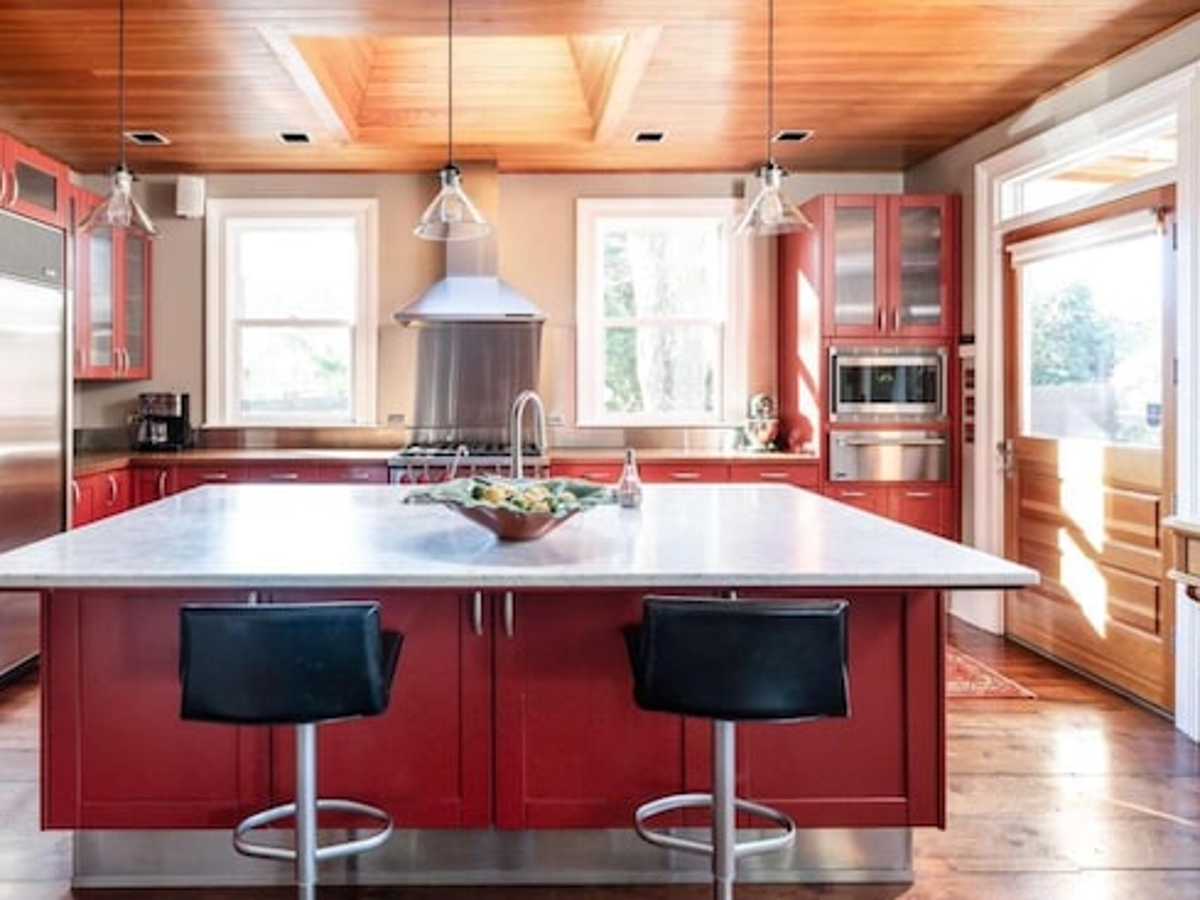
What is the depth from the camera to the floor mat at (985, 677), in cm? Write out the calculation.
Edge pixels: (945, 649), (1036, 697)
Actual size parallel to the image plane ≈ 43.9 cm
Size in pixels = √((1036 − 945)² + (697 − 649)²) = 103 px
Focal length ≈ 860 px
Depth = focal length × actual size / size in pixels = 860 × 43.9 / 103 = 366.5 cm
